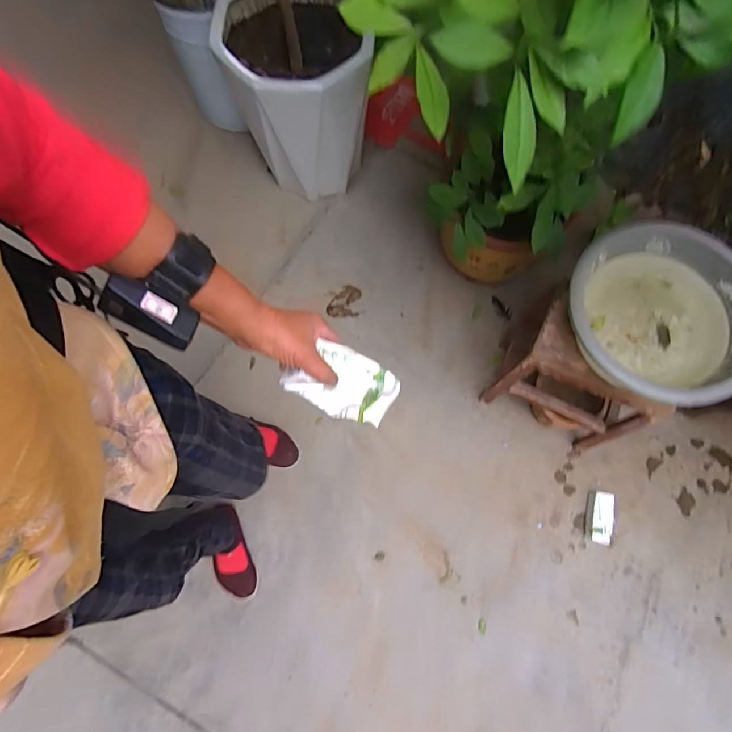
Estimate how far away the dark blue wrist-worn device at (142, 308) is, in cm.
35.9
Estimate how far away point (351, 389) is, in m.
0.472
